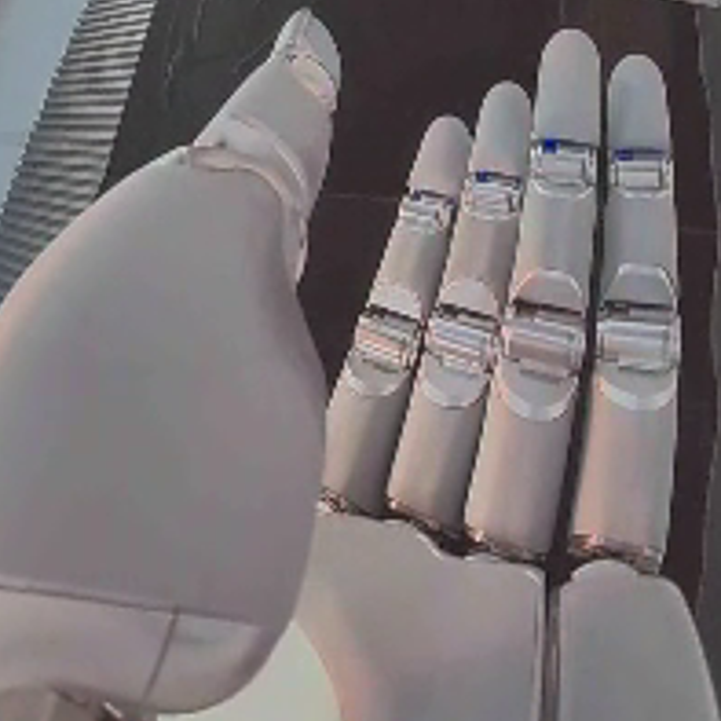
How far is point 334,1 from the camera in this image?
3.061 feet

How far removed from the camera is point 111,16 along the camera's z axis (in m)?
1.328

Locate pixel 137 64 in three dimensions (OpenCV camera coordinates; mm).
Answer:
(-612, -644, 1160)

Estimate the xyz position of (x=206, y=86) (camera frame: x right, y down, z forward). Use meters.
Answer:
(-0.359, -0.515, 1.048)

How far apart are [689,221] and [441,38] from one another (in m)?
0.502

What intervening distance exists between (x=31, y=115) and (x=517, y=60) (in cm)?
168.4

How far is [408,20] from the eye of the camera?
864 mm

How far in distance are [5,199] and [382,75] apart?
1.448m

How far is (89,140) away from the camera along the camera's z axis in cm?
127.9

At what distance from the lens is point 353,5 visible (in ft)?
3.001

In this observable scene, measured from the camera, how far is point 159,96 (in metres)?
1.109

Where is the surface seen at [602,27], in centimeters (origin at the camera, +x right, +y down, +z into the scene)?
(43.3, -42.8, 72.3)

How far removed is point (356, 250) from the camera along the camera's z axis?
841mm

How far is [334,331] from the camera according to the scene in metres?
0.820

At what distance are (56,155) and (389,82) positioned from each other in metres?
1.160

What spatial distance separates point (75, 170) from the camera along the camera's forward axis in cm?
129.2
